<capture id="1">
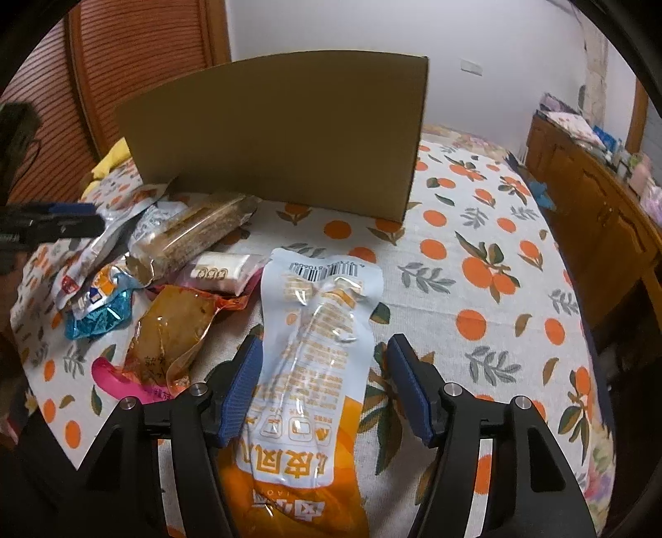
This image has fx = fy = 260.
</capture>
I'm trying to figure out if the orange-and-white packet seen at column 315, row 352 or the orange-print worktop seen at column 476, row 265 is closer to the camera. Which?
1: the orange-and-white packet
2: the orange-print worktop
1
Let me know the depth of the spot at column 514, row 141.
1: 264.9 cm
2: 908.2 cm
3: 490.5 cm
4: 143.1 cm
4
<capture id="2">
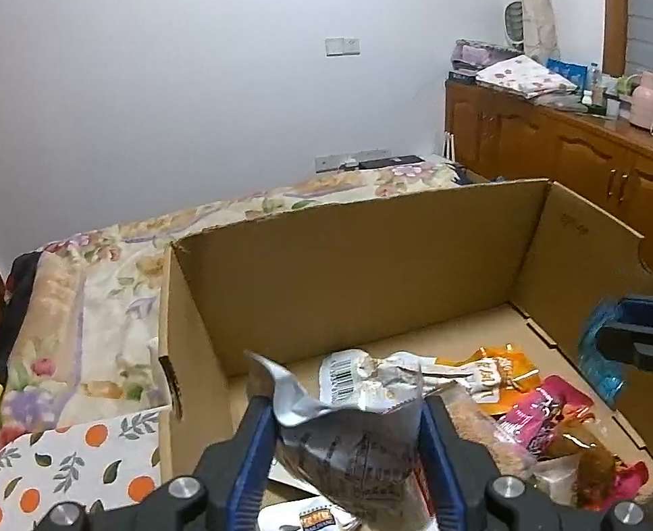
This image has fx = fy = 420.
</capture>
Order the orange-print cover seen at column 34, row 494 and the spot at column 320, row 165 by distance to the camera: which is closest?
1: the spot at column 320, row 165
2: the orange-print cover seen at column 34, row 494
2
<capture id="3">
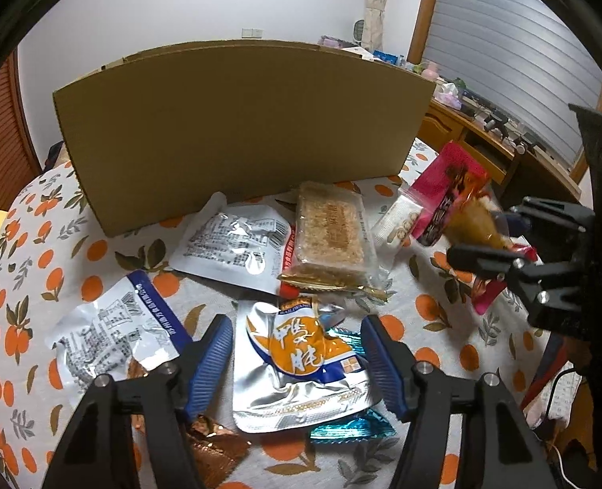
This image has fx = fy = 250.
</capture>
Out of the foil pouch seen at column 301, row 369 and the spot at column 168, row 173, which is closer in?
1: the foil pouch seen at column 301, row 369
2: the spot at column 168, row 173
1
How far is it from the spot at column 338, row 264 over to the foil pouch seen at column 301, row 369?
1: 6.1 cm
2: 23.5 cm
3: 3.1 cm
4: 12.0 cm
1
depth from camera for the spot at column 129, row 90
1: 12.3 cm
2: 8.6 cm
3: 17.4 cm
2
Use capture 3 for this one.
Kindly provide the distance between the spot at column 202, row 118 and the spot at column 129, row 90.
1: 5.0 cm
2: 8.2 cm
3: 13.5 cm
1
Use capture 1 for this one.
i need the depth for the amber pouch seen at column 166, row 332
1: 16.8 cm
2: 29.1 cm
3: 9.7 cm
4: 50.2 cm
3
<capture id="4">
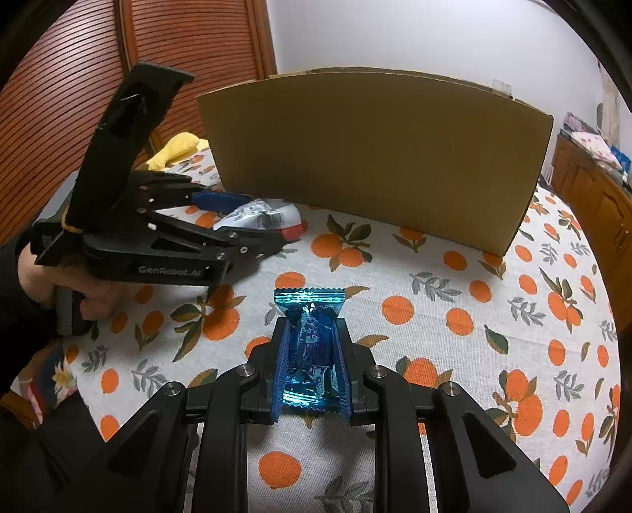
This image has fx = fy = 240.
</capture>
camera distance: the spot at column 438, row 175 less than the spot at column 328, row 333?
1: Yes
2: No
2
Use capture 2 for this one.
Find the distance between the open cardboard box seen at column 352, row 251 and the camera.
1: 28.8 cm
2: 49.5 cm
1
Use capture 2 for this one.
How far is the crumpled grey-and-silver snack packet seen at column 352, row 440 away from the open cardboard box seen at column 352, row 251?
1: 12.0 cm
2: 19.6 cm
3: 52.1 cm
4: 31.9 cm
2
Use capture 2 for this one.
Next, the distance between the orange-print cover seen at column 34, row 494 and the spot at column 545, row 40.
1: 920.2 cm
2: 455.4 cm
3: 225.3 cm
3
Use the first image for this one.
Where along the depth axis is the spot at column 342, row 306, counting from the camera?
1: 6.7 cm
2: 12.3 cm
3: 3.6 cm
2
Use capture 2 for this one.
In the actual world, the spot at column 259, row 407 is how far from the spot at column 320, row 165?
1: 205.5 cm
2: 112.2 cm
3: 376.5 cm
1
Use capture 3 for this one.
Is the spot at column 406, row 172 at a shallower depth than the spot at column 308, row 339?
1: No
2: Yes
1
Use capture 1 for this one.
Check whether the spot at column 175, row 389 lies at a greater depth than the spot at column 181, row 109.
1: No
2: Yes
1
